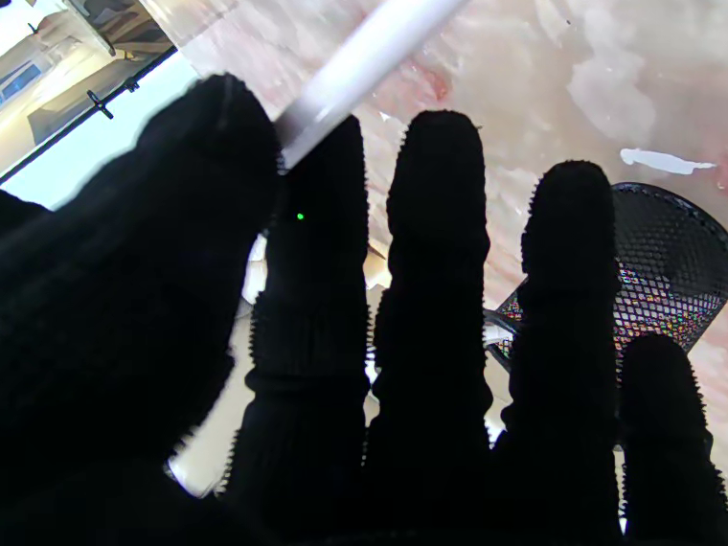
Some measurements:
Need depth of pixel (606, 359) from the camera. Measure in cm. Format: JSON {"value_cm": 12}
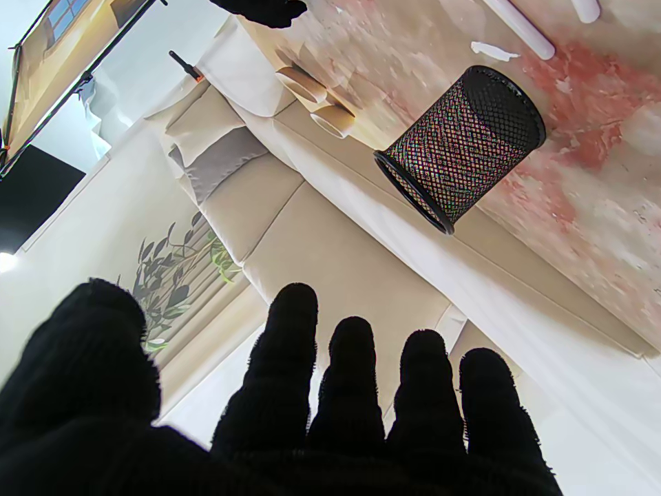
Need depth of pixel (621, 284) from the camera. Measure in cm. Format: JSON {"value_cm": 38}
